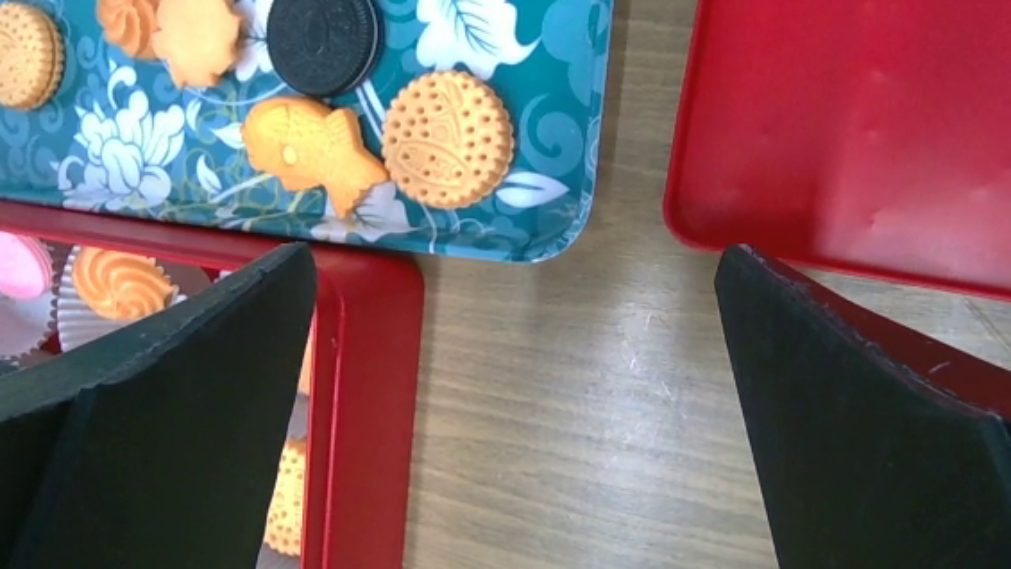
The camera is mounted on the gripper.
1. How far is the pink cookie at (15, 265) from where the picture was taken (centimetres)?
31.8 cm or so.
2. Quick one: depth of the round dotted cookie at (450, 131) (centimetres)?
24.1 cm.
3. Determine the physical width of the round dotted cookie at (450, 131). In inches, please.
1.9 in or so.
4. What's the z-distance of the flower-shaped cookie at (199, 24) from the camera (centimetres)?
About 27.0 cm from the camera.
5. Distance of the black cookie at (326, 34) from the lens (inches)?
The depth is 9.9 in.
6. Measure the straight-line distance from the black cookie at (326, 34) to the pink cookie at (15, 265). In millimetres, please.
193 mm
